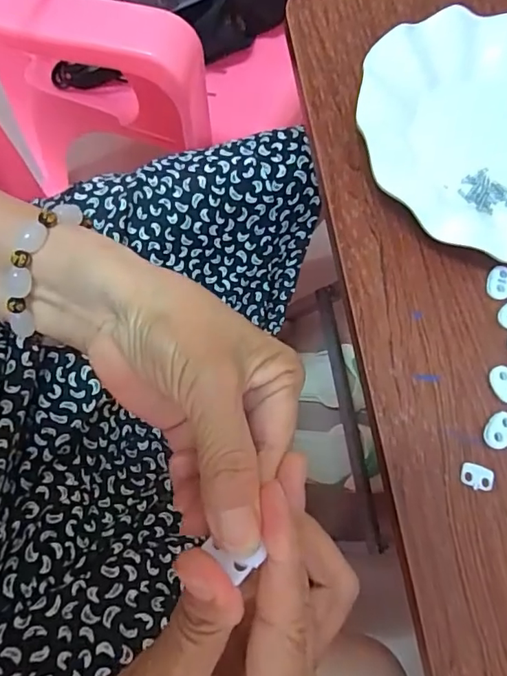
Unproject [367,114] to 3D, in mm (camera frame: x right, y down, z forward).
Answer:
(75, -147, 324)

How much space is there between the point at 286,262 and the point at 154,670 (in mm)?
402

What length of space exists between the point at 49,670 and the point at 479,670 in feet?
0.847

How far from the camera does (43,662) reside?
336 mm

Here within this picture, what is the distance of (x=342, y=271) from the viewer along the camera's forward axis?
0.322m

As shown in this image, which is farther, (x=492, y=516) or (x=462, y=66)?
(x=462, y=66)

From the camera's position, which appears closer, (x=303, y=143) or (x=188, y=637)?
(x=188, y=637)

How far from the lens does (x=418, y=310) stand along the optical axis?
318mm

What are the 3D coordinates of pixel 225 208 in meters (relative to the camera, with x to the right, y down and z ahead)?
(-0.025, -0.119, 0.457)

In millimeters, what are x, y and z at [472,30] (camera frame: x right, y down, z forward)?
(163, -229, 362)

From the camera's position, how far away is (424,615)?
280 millimetres

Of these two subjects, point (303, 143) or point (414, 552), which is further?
point (303, 143)

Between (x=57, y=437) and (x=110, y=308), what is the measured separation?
0.220m

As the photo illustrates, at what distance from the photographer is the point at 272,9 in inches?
25.86

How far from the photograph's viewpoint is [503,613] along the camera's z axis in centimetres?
27.9

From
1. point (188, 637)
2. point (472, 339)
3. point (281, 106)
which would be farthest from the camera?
point (281, 106)

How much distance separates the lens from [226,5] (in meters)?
0.563

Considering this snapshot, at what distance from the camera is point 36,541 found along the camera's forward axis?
1.225 ft

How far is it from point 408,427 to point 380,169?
166 mm

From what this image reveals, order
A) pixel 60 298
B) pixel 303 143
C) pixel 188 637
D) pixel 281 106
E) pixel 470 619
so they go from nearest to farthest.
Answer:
pixel 188 637 < pixel 60 298 < pixel 470 619 < pixel 303 143 < pixel 281 106

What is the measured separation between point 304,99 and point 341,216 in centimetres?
9.3

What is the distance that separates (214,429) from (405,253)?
0.204 m

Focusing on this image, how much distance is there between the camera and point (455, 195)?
334mm
